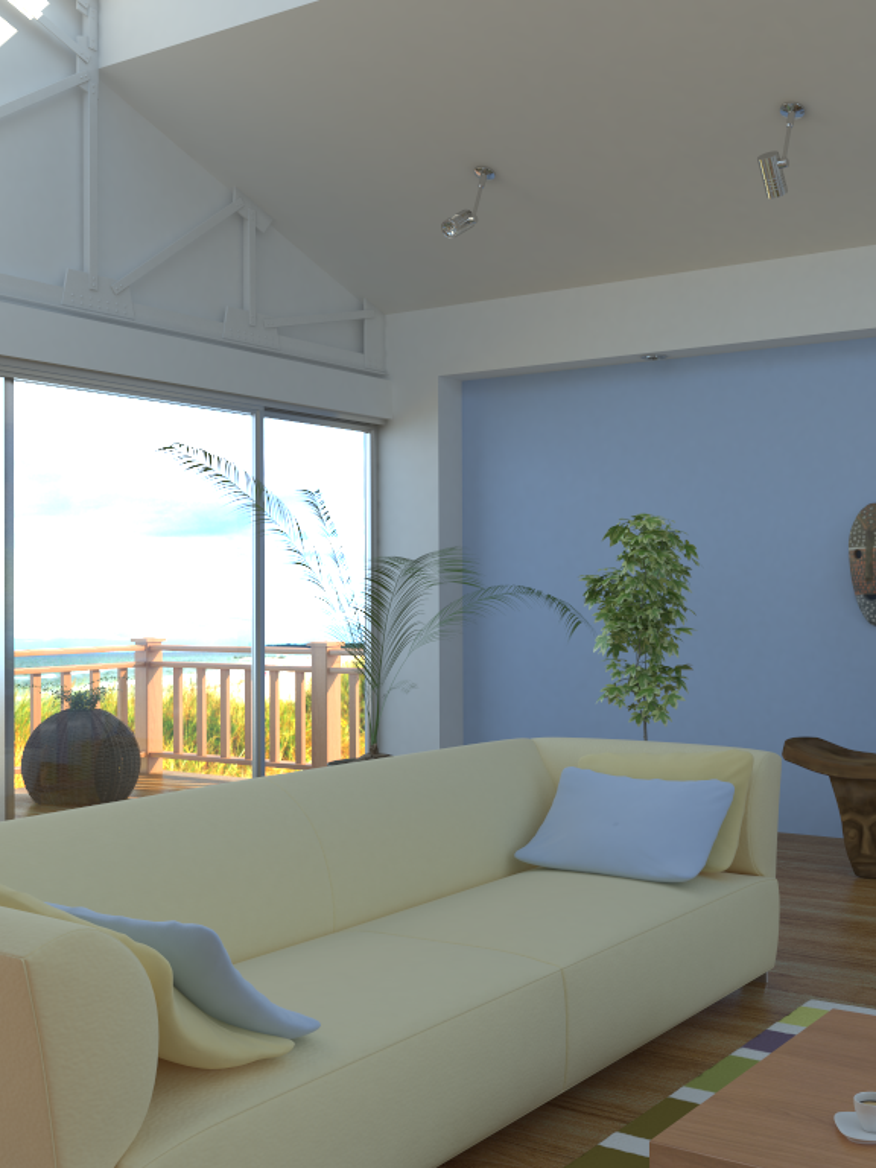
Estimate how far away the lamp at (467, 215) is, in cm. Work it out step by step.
Edges: (491, 168), (449, 238)
Physical size ≈ 34.1 cm
Apparent size = √((491 - 449)² + (238 - 168)²) = 82 px
Focal length ≈ 1350 px
Distance from the camera = focal length · physical size / apparent size = 1350 · 34.1 / 82 = 561.4 cm
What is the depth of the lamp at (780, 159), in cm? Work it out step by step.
Edges: (790, 101), (768, 198)
Physical size ≈ 36.5 cm
Apparent size = √((790 - 768)² + (198 - 101)²) = 99 px
Distance from the camera = focal length · physical size / apparent size = 1350 · 36.5 / 99 = 497.7 cm
